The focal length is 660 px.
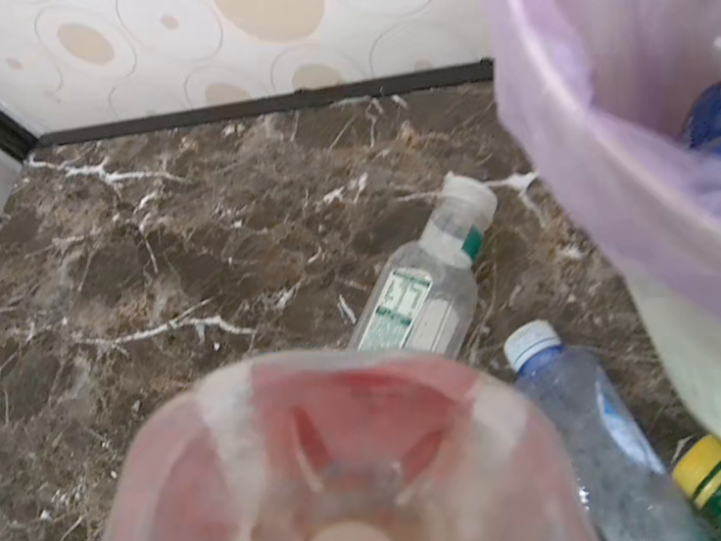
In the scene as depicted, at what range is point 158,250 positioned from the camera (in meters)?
0.628

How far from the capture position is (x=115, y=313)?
61.9 centimetres

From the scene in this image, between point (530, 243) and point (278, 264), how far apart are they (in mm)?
210

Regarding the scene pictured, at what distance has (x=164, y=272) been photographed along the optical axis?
614 millimetres

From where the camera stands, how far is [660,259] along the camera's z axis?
0.486 feet

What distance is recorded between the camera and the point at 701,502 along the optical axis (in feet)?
1.137

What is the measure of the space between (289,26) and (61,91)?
12.59 inches

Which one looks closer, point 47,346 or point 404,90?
point 404,90

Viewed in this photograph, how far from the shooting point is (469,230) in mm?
452

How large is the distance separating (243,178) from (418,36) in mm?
205

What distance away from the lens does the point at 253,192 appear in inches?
23.88

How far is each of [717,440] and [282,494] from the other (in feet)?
1.099

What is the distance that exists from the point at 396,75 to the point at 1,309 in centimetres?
46.6

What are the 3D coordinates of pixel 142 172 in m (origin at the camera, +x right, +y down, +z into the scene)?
(-0.229, -0.099, 0.683)

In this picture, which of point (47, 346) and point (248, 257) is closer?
point (248, 257)

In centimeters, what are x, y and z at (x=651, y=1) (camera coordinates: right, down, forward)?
(13.5, -11.7, 29.2)

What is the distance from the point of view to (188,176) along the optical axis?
2.138 ft

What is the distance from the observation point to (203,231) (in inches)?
24.19

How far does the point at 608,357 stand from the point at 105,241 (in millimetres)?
484

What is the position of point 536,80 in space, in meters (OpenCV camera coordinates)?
(0.044, -0.045, 0.161)
